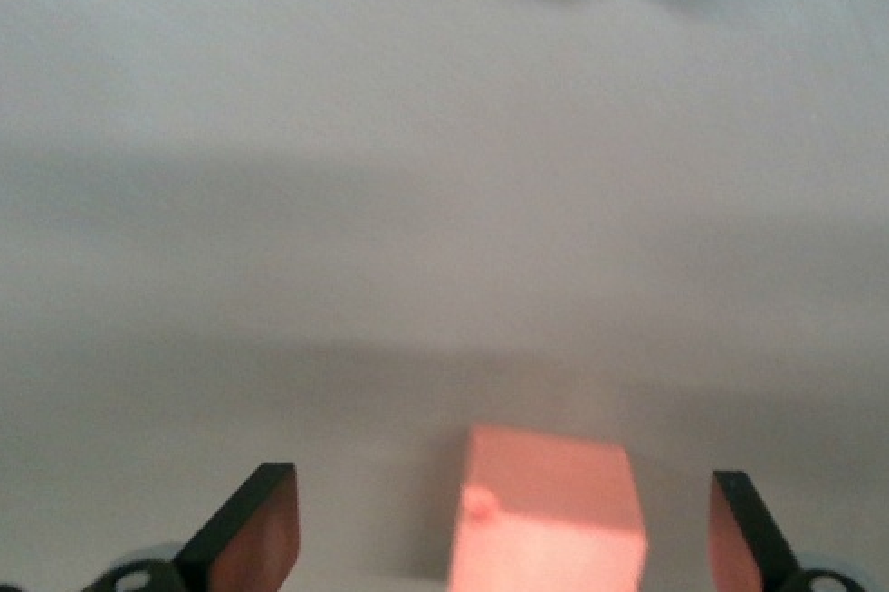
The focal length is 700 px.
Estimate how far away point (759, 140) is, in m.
0.258
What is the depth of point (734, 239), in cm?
26.7
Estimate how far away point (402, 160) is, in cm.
25.9
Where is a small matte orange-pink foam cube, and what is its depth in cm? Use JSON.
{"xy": [549, 554], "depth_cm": 22.1}
